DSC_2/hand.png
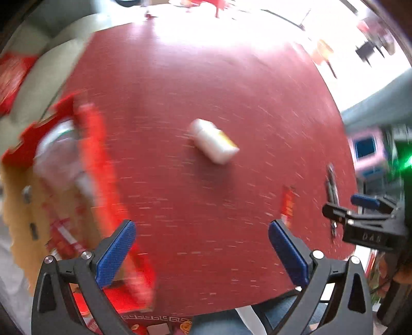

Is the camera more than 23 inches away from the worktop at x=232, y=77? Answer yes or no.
No
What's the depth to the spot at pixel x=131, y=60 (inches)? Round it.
10 inches
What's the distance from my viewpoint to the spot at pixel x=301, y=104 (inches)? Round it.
11 inches
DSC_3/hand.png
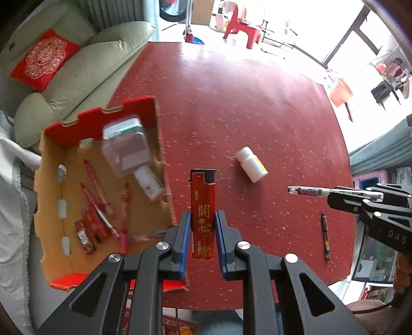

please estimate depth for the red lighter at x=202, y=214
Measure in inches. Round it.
4 inches
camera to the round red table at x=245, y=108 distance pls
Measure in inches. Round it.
14 inches
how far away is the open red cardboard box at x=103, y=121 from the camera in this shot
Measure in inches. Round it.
9 inches
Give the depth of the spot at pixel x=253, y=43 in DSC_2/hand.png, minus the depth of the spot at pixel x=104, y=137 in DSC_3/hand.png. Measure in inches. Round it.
4 inches
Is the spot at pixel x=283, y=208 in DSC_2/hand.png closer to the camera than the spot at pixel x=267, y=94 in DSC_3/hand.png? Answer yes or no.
Yes
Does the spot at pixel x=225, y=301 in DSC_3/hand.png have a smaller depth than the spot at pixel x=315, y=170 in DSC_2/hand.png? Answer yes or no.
Yes
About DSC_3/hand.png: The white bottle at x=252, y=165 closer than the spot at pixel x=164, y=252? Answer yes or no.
No
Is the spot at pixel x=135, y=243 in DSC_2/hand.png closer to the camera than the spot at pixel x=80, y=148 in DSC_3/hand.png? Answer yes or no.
Yes
